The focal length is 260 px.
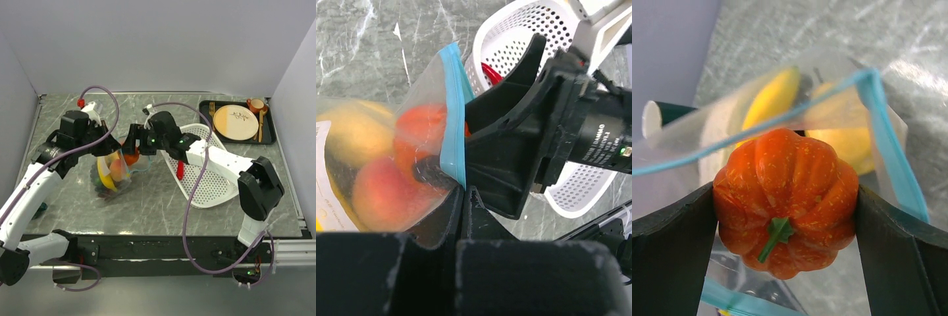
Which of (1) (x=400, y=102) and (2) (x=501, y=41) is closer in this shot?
(1) (x=400, y=102)

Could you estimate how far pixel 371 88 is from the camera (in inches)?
14.14

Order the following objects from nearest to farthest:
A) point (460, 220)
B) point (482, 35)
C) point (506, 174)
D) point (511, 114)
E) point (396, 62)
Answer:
point (460, 220) → point (511, 114) → point (506, 174) → point (482, 35) → point (396, 62)

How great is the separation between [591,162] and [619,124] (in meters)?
0.033

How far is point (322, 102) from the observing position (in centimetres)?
32.3

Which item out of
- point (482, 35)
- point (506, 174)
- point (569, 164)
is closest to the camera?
point (506, 174)

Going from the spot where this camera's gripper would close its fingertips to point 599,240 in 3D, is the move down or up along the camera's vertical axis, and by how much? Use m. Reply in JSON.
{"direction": "down", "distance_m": 0.166}

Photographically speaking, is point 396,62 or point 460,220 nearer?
point 460,220

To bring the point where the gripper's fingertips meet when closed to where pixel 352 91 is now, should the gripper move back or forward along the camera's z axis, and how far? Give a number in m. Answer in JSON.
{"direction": "forward", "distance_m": 0.199}

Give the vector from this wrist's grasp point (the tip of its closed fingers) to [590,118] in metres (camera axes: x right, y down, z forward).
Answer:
(0.079, -0.044, 0.015)

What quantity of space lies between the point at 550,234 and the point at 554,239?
1.6 centimetres

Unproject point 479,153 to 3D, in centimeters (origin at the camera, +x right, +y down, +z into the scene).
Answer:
(0.4, -0.3, 16.6)

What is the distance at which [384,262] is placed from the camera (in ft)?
0.104

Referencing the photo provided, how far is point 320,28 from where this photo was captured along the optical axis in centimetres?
33.0

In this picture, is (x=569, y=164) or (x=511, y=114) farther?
(x=569, y=164)

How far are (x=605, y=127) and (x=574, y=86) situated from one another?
0.057m

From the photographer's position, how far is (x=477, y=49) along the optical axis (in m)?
0.343

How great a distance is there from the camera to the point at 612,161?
17.6 cm

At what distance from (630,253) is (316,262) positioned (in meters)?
0.596

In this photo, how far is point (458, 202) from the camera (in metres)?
0.113

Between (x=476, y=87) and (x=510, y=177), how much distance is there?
0.769 feet

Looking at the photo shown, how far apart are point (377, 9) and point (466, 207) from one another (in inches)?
14.56

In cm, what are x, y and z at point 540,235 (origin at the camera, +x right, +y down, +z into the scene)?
(13.2, 15.5, 51.2)

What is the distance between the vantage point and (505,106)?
231 mm

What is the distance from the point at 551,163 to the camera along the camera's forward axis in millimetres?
166

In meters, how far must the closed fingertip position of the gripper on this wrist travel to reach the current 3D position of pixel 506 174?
0.032

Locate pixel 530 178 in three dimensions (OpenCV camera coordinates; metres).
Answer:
(0.035, 0.013, 0.158)
